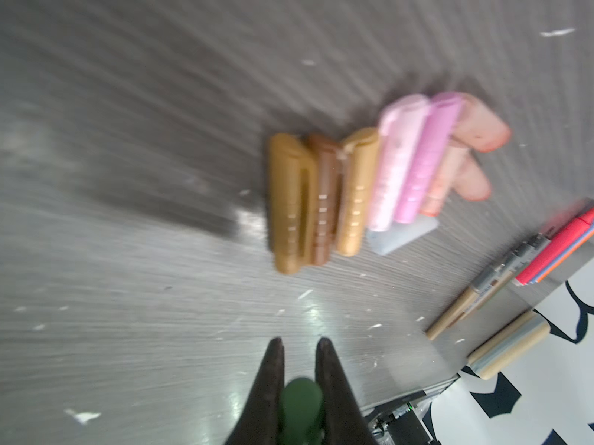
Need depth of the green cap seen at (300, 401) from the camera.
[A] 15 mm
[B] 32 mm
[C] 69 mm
[C] 69 mm

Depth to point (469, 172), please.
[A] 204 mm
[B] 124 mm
[B] 124 mm

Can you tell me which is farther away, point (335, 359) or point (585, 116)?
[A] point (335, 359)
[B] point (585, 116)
[B] point (585, 116)

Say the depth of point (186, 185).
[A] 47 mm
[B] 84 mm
[B] 84 mm

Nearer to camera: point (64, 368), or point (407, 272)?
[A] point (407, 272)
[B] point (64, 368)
[B] point (64, 368)

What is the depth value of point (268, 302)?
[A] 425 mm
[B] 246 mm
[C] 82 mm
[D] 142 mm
[D] 142 mm

